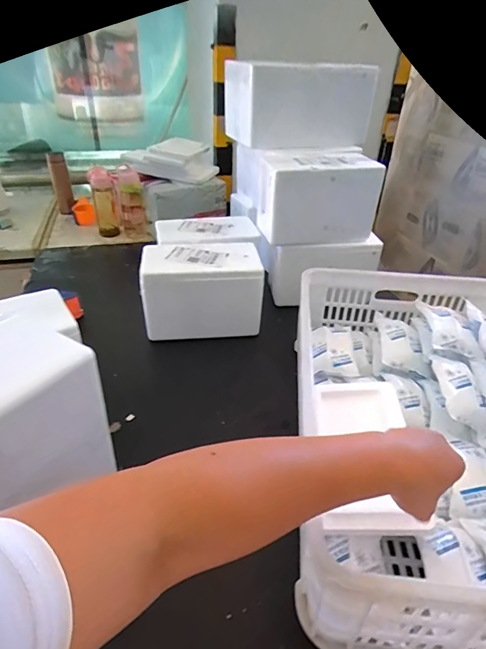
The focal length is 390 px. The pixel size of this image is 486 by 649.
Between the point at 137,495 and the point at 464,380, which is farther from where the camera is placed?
the point at 464,380

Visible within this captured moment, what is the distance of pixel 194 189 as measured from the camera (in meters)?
1.28

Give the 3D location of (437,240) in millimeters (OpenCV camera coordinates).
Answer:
(709, -304, 1432)

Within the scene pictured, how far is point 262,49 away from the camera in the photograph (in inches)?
50.78

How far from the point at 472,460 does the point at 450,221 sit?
1052 mm

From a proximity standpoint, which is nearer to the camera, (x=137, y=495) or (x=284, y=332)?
(x=137, y=495)

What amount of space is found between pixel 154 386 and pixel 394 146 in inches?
51.99

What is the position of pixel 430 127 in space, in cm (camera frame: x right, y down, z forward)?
(69.7, -72.9, 146.0)

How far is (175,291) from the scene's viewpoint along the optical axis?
2.602ft

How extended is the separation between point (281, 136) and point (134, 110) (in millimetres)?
1754

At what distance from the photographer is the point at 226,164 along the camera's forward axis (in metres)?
1.43

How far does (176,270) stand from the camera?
0.78 meters

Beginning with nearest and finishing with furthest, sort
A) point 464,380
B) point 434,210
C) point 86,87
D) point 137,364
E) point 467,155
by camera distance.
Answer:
1. point 464,380
2. point 137,364
3. point 467,155
4. point 434,210
5. point 86,87

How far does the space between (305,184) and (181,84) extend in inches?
53.73

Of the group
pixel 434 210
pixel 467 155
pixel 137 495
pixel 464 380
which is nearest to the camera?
pixel 137 495

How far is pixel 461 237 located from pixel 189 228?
3.127 ft

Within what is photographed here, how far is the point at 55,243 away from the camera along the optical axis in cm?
128.7

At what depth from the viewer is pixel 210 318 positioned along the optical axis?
2.836 ft

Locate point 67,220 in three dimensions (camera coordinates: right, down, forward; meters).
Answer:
(-0.619, -0.367, 1.389)

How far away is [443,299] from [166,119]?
173.3cm

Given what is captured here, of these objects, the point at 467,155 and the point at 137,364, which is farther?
the point at 467,155

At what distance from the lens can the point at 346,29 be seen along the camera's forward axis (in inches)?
51.47

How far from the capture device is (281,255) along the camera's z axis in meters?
0.93
